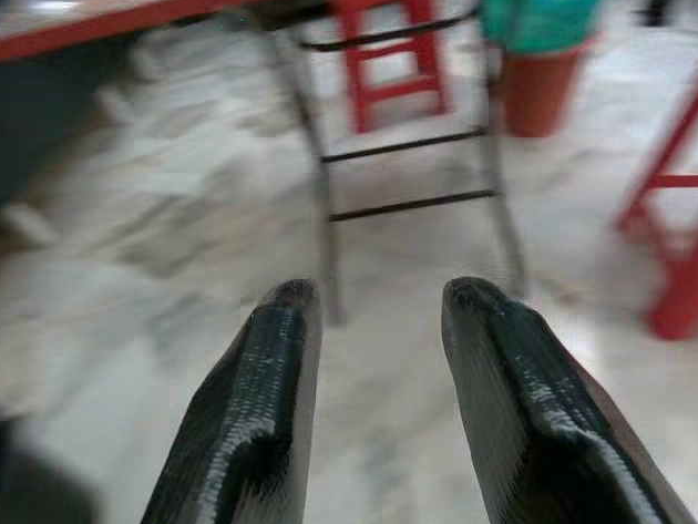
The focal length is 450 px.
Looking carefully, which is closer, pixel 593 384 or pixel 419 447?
pixel 593 384

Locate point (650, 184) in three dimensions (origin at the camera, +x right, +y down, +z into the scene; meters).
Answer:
(0.644, -0.166, 0.944)

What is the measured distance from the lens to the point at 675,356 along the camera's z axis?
87.6 centimetres

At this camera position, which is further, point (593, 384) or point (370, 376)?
point (370, 376)

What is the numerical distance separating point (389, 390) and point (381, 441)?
0.334 ft

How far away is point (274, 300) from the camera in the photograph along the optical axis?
0.080 metres

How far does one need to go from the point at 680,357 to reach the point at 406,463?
582 millimetres

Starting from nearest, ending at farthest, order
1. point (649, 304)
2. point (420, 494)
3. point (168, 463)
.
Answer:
point (168, 463)
point (420, 494)
point (649, 304)

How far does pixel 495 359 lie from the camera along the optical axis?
69mm

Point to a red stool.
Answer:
(391, 51)

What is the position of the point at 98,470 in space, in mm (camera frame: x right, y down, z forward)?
(-497, 412, 882)

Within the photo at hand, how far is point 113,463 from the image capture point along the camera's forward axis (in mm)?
884

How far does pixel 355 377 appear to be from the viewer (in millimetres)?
929

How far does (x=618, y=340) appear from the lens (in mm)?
906

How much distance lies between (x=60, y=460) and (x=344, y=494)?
58.6cm

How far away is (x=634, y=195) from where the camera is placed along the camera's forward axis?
99.9cm

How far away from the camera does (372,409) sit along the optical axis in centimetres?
88.3
